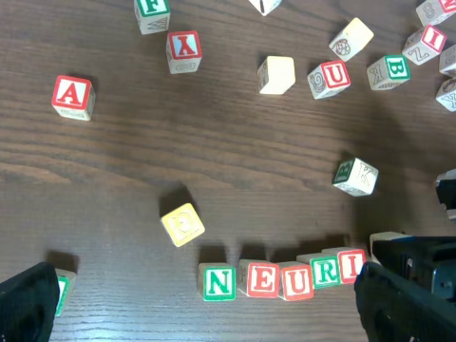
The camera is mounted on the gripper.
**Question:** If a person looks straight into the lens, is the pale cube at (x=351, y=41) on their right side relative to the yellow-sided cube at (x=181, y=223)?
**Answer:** no

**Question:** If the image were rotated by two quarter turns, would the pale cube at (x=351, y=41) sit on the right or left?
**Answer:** left

